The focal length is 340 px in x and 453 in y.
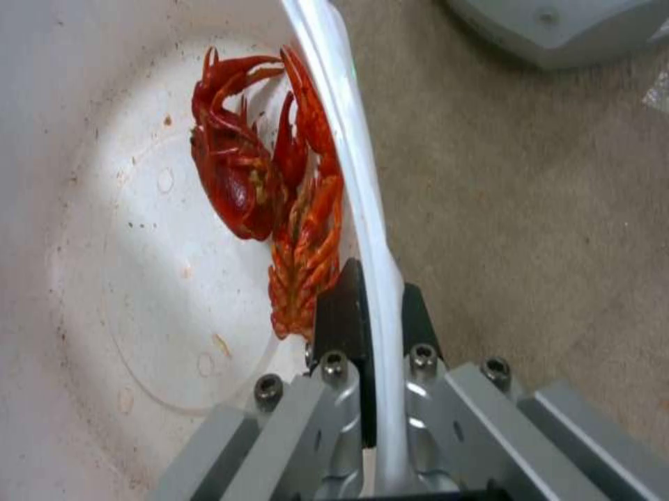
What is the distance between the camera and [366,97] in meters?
0.730

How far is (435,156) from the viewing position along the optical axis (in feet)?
2.245

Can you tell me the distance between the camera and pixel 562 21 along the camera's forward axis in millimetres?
470

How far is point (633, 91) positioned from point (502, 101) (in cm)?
20.0

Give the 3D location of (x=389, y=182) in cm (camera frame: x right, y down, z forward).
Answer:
(11.7, -11.0, 72.3)

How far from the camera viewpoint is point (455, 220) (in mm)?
677

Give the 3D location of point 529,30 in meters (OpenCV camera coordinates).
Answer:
(0.293, -0.252, 0.508)

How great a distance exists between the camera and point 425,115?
2.254 ft

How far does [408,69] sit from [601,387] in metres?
0.576

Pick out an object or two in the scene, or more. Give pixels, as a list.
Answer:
- container [83,230]

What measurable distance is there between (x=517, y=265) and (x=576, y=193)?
5.38 inches

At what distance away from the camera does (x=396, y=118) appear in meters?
0.711

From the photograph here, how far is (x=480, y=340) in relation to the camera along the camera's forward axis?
680 mm

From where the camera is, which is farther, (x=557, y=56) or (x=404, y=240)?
(x=404, y=240)

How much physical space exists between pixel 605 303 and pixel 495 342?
19.0cm

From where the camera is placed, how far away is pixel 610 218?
588 millimetres
